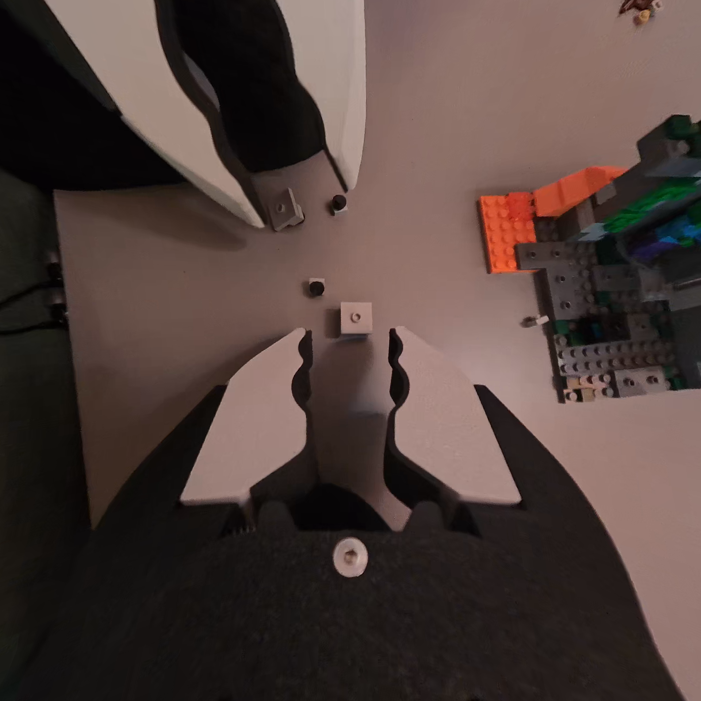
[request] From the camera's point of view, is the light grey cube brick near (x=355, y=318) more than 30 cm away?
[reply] no
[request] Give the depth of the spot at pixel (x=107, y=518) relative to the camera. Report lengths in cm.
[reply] The camera is separated from the spot at pixel (x=107, y=518) by 5.8 cm.
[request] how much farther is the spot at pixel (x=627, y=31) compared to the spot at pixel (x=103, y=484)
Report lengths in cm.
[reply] The spot at pixel (x=627, y=31) is more remote from the camera than the spot at pixel (x=103, y=484) by 8.0 cm.
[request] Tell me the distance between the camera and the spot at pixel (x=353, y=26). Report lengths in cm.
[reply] From the viewpoint of this photo, the spot at pixel (x=353, y=26) is 8.6 cm away.
